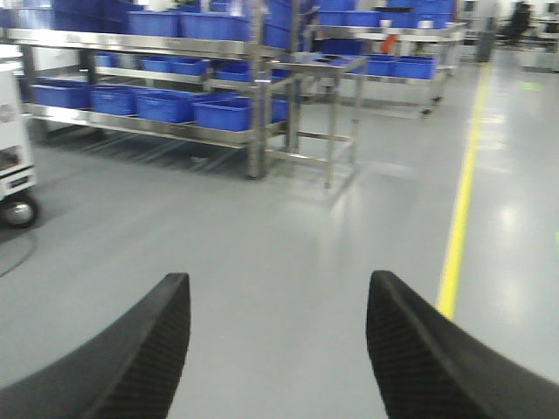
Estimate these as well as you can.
Operator: What's the front-to-back distance from point (517, 301) to point (83, 163), relative to the camera?
a: 2.08 m
b: 1.43 m
Robot: b
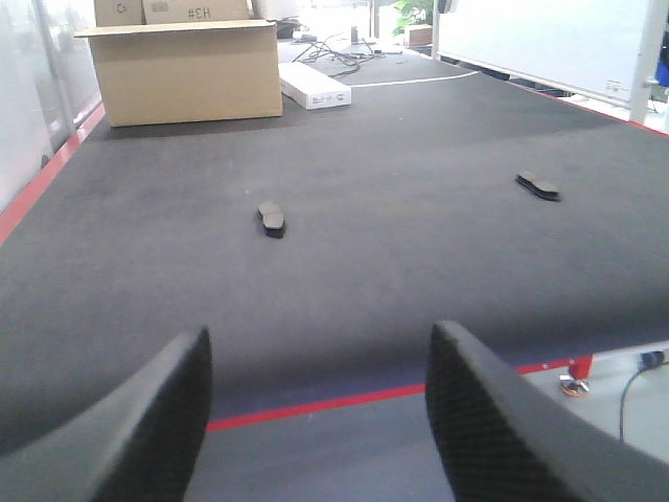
Operator: What's the front-to-back distance from point (560, 127) to point (270, 95), relative to the camera?
a: 0.08 m
b: 0.19 m
c: 0.05 m
d: 0.12 m
Robot: b
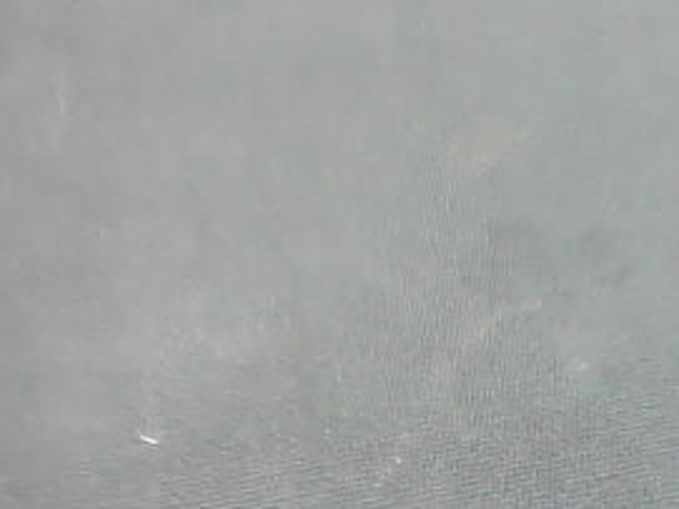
Operator: What's the front-to-back distance from point (359, 500) to point (469, 116), relative to the camera?
a: 0.07 m
b: 0.12 m
c: 0.04 m
d: 0.02 m
Robot: b
